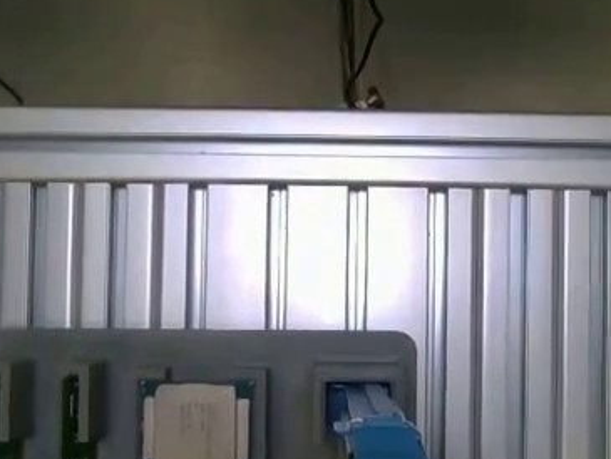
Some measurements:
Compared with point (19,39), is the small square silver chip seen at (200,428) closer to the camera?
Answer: Yes
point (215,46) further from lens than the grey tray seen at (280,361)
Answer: Yes
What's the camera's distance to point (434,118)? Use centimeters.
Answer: 32.9 centimeters
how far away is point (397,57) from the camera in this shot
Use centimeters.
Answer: 119.0 centimeters
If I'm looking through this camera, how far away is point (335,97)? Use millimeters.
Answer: 1208 millimeters
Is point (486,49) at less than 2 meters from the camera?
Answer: Yes
